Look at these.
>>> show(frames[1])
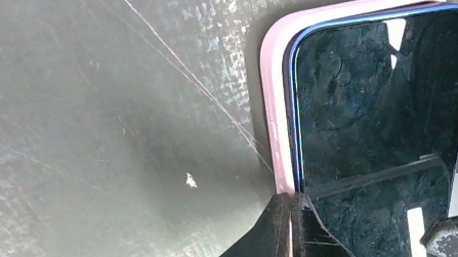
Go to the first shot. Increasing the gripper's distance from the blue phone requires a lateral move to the left.
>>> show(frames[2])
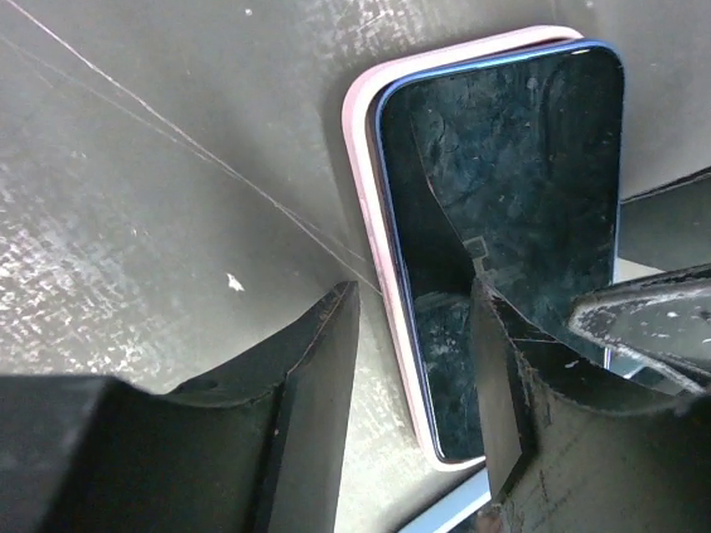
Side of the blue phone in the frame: right.
